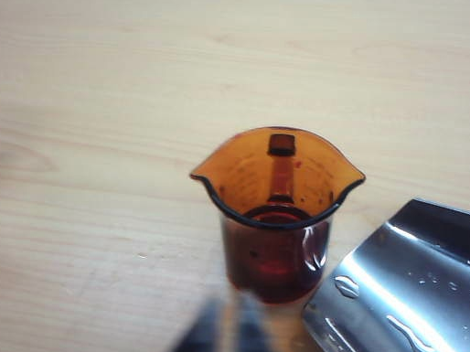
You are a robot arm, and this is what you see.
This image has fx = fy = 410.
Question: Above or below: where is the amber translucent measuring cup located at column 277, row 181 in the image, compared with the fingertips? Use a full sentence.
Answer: In the image, the amber translucent measuring cup located at column 277, row 181 is above the fingertips.

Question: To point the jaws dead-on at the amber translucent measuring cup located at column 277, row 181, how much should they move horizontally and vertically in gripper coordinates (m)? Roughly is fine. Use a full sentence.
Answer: To center the amber translucent measuring cup located at column 277, row 181 on the tool axis, the gripper moves 0.01m right and 0.04m down.

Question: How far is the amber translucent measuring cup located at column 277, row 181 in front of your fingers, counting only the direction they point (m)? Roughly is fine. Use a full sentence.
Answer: The approach-axis offset between the TCP and the amber translucent measuring cup located at column 277, row 181 is 0.10m.

